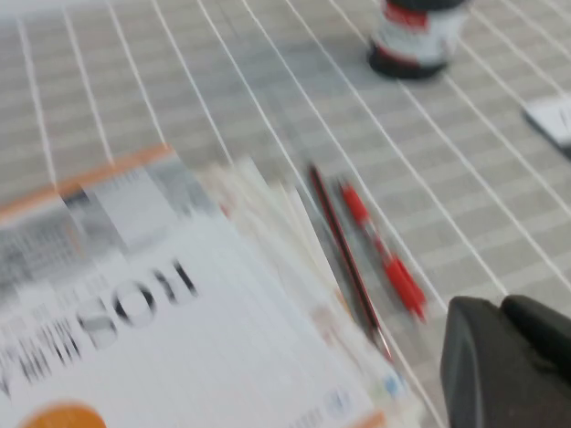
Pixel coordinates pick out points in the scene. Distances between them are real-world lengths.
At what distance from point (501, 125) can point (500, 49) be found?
0.11m

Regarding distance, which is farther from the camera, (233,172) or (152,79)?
(152,79)

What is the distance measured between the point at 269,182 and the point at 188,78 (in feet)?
0.52

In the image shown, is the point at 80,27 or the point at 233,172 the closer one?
the point at 233,172

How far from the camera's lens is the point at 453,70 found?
553 millimetres

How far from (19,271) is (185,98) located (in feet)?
0.80

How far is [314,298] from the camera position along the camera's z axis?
0.35m

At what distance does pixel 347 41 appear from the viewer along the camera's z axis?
0.58 meters

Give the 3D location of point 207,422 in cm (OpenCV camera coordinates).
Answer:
(-4.0, 10.9, 28.8)

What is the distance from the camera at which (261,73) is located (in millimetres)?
547

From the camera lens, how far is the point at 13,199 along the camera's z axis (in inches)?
17.41

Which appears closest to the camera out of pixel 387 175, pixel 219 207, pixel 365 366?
pixel 365 366

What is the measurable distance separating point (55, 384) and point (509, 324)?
26.8cm

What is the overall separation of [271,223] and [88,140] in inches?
7.76

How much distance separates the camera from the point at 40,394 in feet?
0.97

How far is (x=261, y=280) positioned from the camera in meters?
0.34

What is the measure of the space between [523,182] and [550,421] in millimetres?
437

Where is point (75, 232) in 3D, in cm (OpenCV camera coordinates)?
(-13.6, 1.2, 36.0)

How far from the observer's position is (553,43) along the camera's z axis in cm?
58.4

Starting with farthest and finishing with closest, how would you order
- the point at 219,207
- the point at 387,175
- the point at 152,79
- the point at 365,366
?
the point at 152,79
the point at 387,175
the point at 219,207
the point at 365,366

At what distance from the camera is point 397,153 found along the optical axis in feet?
1.59

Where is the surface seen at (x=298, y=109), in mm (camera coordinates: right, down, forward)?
(12, -97, 516)

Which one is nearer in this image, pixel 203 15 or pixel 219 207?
pixel 219 207
